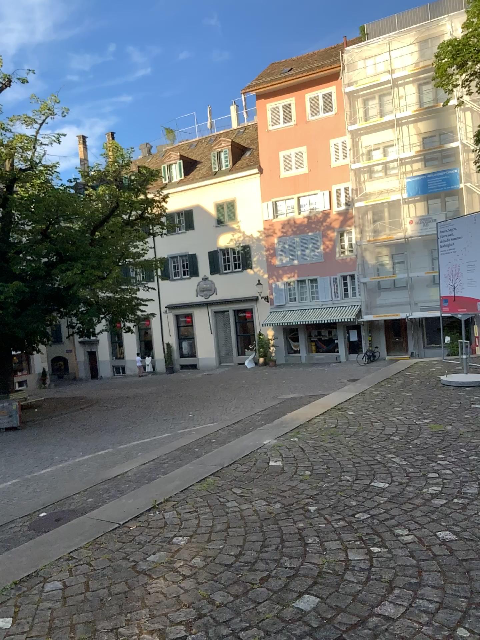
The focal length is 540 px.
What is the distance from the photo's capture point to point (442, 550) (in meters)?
2.66

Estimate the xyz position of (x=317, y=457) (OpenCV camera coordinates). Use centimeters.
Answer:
(64, 118, 438)

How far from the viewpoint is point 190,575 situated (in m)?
2.60

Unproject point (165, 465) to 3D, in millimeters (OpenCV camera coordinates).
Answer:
(-635, 1306, 4598)

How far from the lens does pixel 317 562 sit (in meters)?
2.61

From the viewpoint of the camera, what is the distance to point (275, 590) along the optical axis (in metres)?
2.41

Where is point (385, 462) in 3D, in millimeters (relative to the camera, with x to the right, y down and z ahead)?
(1120, 1146, 4102)

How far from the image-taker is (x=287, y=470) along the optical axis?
4086 millimetres

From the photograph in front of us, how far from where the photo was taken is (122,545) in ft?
9.76

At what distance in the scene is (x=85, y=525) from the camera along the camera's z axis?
3.24m

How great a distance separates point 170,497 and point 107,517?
0.48m

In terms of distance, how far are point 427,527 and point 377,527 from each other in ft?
0.87

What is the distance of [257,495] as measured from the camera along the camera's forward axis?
11.8 ft

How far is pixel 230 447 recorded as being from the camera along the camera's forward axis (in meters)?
4.88
